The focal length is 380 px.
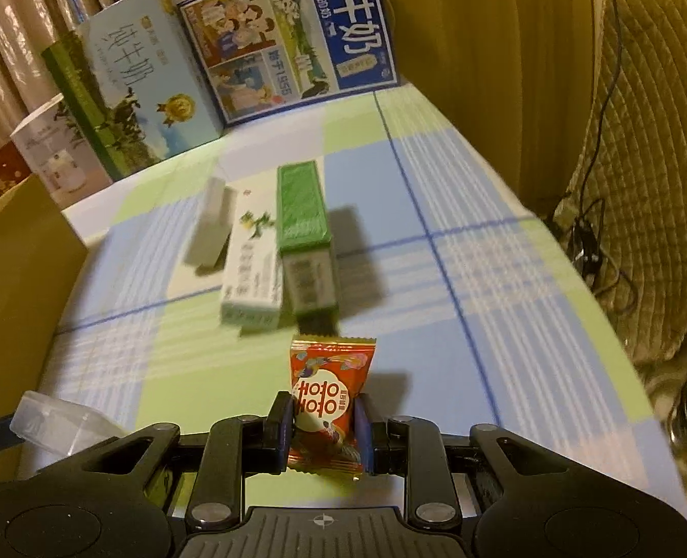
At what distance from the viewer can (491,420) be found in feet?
0.577

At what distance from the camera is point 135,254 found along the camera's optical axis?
1.198 feet

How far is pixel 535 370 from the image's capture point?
0.189 metres

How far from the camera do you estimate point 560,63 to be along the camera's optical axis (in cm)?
60.0

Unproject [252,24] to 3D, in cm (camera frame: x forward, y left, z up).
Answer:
(44.6, 12.1, 36.4)

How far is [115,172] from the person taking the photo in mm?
528

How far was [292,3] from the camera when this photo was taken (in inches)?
16.85

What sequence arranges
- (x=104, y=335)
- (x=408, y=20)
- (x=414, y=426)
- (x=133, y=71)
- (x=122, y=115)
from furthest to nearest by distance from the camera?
(x=408, y=20), (x=122, y=115), (x=133, y=71), (x=104, y=335), (x=414, y=426)

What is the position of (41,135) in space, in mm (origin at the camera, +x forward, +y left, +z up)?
(441, 476, 246)

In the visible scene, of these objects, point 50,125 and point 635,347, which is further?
point 635,347

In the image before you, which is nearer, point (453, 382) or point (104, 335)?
point (453, 382)

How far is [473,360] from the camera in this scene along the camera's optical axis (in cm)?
20.3

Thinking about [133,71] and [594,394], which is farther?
[133,71]

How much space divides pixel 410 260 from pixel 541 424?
0.144m

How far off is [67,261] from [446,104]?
0.663 m

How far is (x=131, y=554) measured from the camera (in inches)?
1.51

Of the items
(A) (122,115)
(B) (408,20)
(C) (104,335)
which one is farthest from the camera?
(B) (408,20)

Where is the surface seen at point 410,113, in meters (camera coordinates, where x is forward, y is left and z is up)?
(0.445, -0.084, 0.208)

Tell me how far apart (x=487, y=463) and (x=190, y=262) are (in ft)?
0.916

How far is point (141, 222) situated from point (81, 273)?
97 millimetres

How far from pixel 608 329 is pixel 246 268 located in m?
0.237

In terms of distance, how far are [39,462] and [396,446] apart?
0.966 feet

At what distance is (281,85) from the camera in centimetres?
51.7
